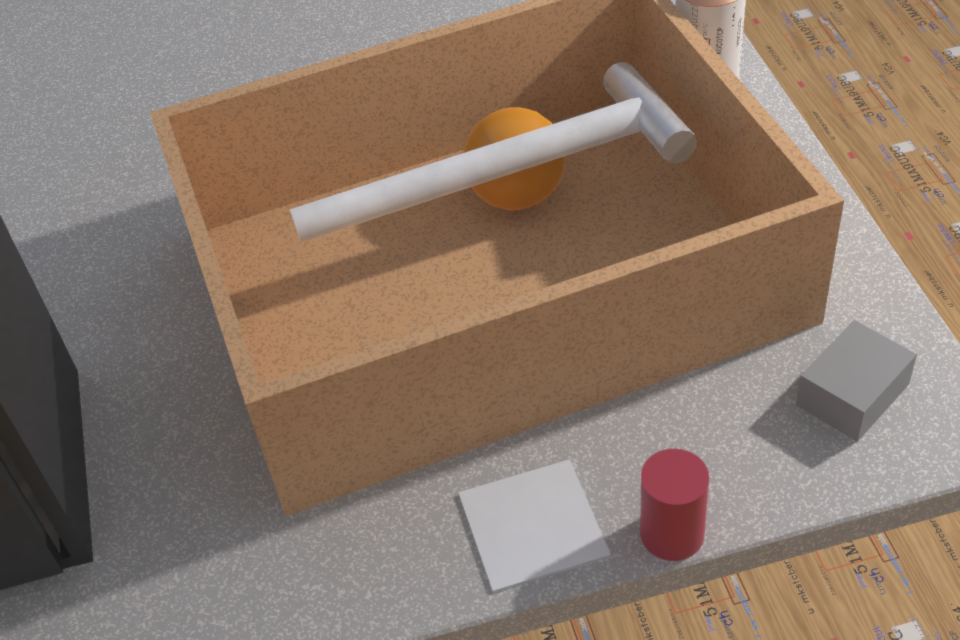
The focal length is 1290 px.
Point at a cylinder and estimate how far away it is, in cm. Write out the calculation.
Pixel: (673, 504)
Edges: (640, 503), (706, 505)
Span in pixels = √((706 − 640)² + (505 − 503)²) = 66 px
Actual span ≈ 3.9 cm
Depth = focal length × actual span ÷ span in pixels = 1290 × 3.9 ÷ 66 = 76.2 cm
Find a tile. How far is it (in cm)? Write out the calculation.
Pixel: (533, 525)
Edges: (476, 542), (589, 507)
Span in pixels = √((589 − 476)² + (542 − 507)²) = 118 px
Actual span ≈ 7.7 cm
Depth = focal length × actual span ÷ span in pixels = 1290 × 7.7 ÷ 118 = 84.2 cm
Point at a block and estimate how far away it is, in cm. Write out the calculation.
Pixel: (855, 380)
Edges: (828, 424), (881, 335)
Span in pixels = √((881 − 828)² + (424 − 335)²) = 104 px
Actual span ≈ 7.1 cm
Depth = focal length × actual span ÷ span in pixels = 1290 × 7.1 ÷ 104 = 88.1 cm
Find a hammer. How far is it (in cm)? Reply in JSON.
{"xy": [509, 157], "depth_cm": 93.5}
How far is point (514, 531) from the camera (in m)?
0.822
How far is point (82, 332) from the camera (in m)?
0.974
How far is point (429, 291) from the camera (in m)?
0.968
